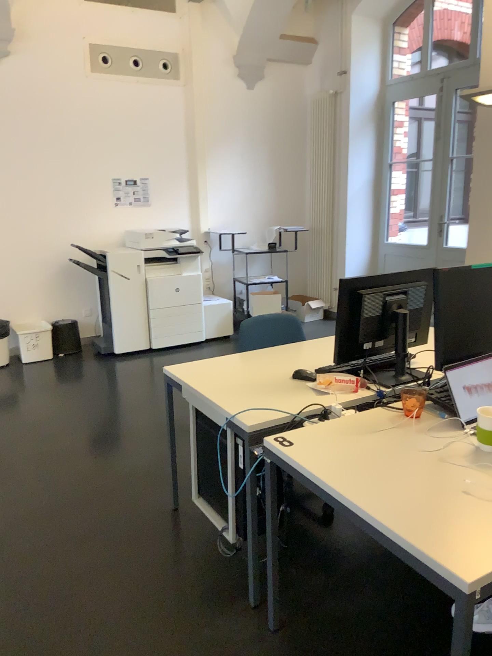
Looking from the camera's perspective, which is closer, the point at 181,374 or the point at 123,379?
the point at 181,374

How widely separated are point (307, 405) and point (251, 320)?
1027 mm

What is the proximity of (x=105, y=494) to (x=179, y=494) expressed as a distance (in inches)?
16.6

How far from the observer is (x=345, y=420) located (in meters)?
1.92

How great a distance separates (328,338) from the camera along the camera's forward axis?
3.02m

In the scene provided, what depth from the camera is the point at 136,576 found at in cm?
221

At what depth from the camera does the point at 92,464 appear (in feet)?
10.3

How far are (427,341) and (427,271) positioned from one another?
0.28 m

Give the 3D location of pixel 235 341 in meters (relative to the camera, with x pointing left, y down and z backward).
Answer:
(0.05, 0.11, -2.93)

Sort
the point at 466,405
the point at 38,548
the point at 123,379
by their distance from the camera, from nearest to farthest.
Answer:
the point at 466,405 → the point at 38,548 → the point at 123,379

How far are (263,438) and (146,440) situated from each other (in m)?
1.79

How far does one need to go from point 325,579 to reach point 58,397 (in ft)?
8.99

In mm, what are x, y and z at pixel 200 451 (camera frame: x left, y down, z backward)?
(197, 569, -2383)

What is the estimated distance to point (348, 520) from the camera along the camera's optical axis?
244cm

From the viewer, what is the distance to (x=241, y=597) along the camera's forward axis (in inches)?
82.0

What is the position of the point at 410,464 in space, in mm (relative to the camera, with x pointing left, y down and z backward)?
(-480, 416, -1585)

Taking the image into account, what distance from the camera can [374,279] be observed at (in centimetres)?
222

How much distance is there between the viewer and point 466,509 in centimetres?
135

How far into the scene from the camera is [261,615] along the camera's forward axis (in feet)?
6.54

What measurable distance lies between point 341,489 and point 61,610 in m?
1.28

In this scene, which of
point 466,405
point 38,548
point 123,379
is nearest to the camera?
point 466,405
